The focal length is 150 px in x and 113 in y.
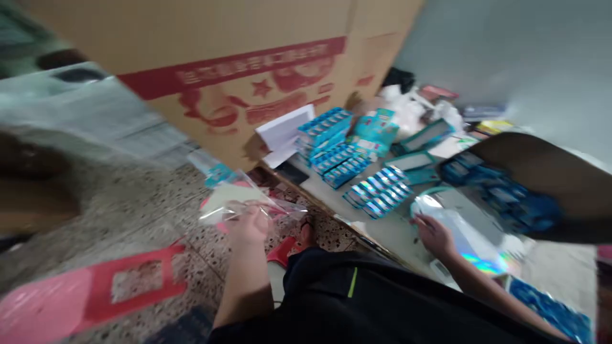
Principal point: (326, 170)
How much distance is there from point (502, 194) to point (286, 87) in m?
1.06

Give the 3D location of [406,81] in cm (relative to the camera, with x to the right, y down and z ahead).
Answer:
(47.4, -69.9, 90.5)

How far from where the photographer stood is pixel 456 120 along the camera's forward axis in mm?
899

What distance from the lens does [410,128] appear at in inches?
31.34

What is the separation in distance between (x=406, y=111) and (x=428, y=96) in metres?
0.40

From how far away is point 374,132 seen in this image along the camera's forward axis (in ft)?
2.48

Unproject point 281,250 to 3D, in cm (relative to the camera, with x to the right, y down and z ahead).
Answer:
(-26.6, 62.0, 89.0)

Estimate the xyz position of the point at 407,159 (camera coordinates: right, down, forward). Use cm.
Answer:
(41.5, -7.4, 77.8)

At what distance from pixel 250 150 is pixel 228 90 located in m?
0.28

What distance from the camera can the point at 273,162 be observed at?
0.67 m

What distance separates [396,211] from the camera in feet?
2.23

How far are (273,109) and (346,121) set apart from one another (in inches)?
10.17

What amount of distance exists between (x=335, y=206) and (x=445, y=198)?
0.45 m

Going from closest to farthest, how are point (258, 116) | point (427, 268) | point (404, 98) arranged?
point (258, 116), point (427, 268), point (404, 98)

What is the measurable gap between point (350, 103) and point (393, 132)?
0.29m

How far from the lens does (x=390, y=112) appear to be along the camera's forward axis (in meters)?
0.75

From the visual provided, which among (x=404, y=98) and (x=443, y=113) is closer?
(x=404, y=98)

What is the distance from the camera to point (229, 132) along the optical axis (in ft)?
1.53

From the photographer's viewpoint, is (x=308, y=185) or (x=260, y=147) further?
(x=308, y=185)

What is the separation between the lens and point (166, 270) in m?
1.07

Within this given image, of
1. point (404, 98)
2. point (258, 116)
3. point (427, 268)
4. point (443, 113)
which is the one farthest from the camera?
point (443, 113)

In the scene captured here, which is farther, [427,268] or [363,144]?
[363,144]

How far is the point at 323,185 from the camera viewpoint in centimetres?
66.8
